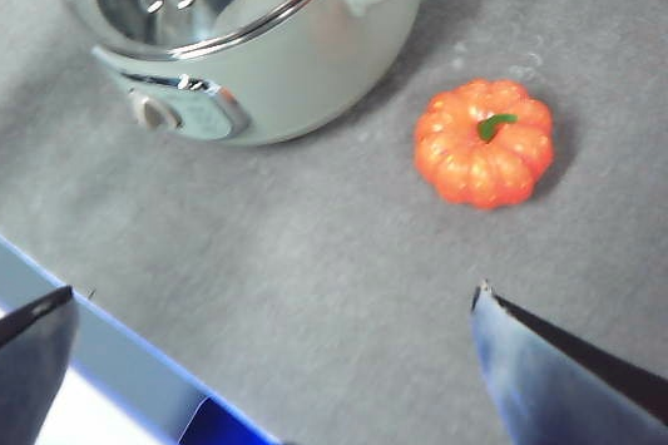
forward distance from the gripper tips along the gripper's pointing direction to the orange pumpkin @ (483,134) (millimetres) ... 209
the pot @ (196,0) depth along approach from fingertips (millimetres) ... 403
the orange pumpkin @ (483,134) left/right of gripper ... right
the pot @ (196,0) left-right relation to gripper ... left
